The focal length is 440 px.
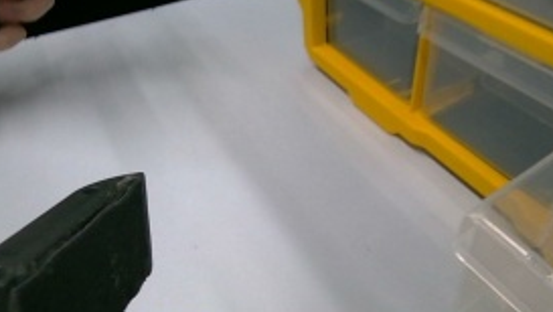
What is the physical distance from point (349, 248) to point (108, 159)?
0.640ft

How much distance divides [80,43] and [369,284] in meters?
0.40

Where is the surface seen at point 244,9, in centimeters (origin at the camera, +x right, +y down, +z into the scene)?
(-3.6, -17.0, 51.3)

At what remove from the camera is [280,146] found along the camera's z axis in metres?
0.33

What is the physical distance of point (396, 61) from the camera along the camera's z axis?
31.2 centimetres

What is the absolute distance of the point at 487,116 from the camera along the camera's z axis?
251 millimetres

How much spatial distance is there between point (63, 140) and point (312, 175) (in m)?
0.20

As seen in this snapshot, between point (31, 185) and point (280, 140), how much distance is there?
180 mm

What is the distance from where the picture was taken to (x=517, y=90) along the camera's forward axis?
22.5cm

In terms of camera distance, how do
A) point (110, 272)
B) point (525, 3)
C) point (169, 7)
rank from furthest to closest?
1. point (169, 7)
2. point (525, 3)
3. point (110, 272)

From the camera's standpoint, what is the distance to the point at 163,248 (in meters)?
0.28

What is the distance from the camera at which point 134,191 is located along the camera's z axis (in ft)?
0.28

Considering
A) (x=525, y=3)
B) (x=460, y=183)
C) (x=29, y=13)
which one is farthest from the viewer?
(x=29, y=13)

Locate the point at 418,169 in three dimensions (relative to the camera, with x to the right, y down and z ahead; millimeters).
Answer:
(99, 9, 300)

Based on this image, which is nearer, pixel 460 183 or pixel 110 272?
pixel 110 272

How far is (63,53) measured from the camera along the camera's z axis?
472mm

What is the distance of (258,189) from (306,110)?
0.09 metres

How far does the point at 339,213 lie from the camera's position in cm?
28.0

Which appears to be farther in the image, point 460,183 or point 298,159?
point 298,159

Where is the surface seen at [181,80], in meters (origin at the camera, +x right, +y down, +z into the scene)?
(-0.086, -0.070, 0.414)

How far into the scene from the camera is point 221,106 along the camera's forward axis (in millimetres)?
378

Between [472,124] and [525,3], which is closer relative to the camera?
[525,3]

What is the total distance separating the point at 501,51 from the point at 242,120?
20.5 centimetres
